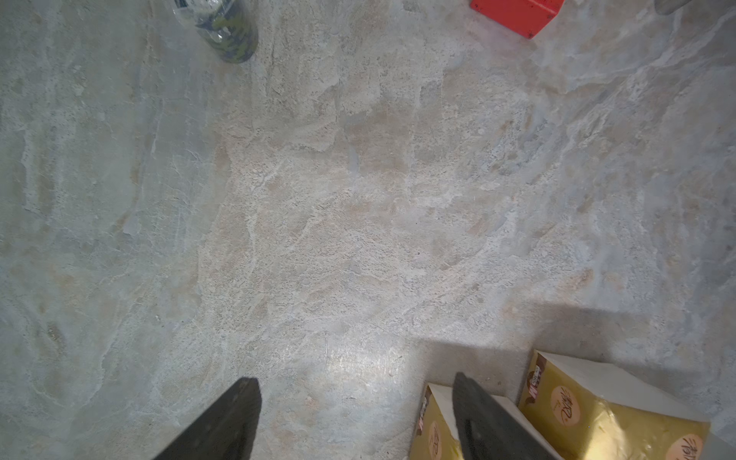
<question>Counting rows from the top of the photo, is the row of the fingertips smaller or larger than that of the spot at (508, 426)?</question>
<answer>The row number is smaller for the fingertips.</answer>
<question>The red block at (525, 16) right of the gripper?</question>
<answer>Yes</answer>
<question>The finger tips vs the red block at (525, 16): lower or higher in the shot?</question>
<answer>In the shot, the finger tips appear lower than the red block at (525, 16).</answer>
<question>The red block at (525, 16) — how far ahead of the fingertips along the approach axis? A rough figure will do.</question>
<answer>Ignoring sideways offset, the red block at (525, 16) is ahead of the fingertips along the gripper's pointing direction by 7 inches.</answer>
